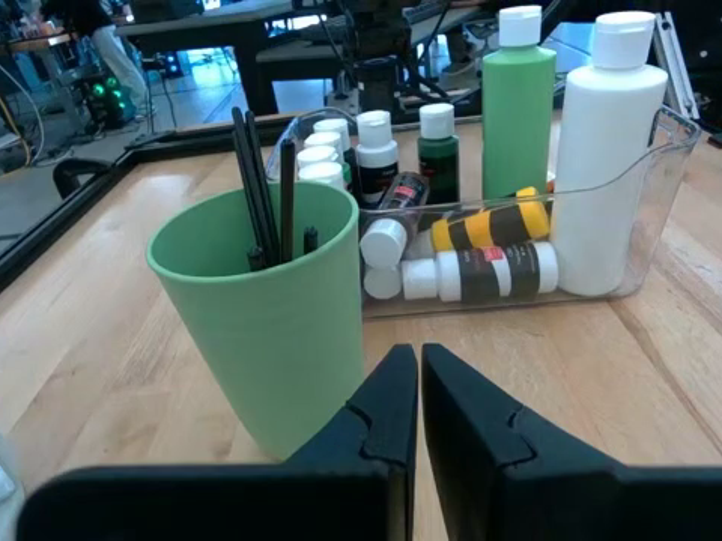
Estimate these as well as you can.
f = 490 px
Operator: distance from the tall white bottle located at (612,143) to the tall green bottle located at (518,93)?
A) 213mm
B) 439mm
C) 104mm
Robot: C) 104mm
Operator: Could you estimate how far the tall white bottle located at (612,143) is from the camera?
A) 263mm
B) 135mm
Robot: A) 263mm
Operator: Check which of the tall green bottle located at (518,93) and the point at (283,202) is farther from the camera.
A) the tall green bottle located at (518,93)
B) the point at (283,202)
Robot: A) the tall green bottle located at (518,93)
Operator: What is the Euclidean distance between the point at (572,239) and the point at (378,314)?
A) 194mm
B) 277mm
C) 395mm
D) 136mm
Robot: D) 136mm
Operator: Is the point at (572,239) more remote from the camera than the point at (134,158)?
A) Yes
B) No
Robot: B) No
